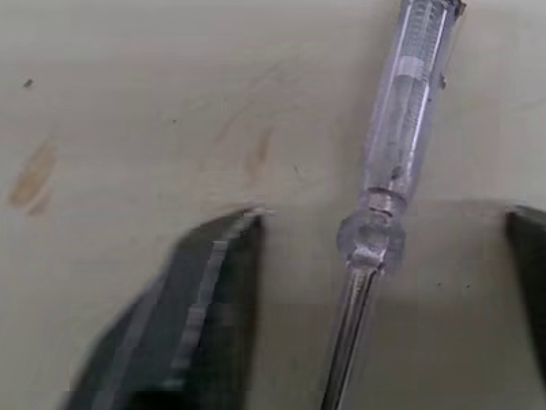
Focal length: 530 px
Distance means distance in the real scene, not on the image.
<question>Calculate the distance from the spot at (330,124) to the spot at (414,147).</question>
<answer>Best guess: 2 cm.</answer>
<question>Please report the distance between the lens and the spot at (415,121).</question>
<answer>10 cm from the camera.</answer>
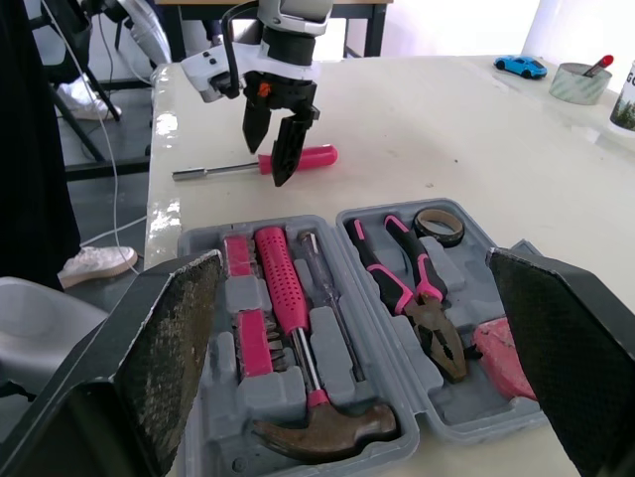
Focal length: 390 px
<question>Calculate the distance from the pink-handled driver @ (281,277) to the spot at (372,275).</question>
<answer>Best guess: 7 cm.</answer>
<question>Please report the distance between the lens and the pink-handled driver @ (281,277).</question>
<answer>28 cm from the camera.</answer>
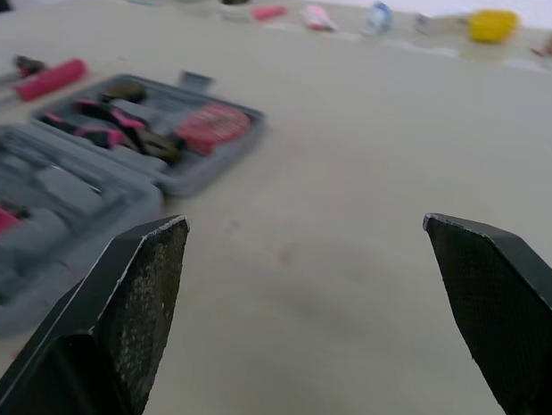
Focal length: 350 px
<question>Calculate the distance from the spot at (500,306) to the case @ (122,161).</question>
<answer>Best guess: 26 cm.</answer>
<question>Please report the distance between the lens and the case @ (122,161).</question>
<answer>26 cm from the camera.</answer>
